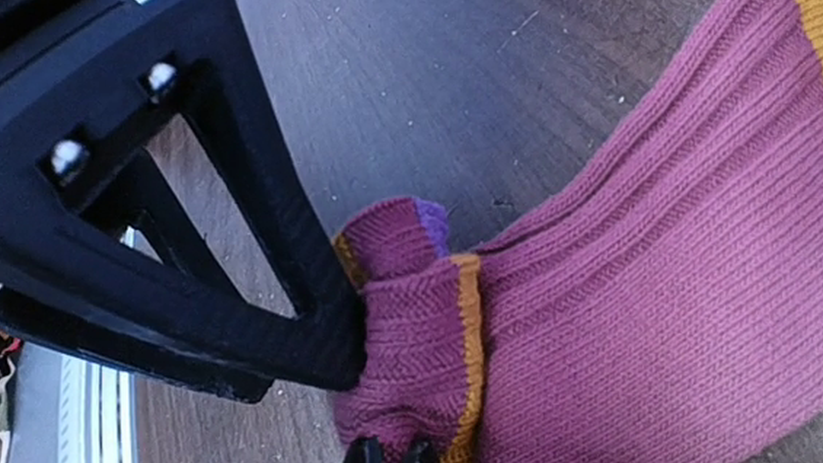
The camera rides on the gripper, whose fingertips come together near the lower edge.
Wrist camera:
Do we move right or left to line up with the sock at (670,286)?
Right

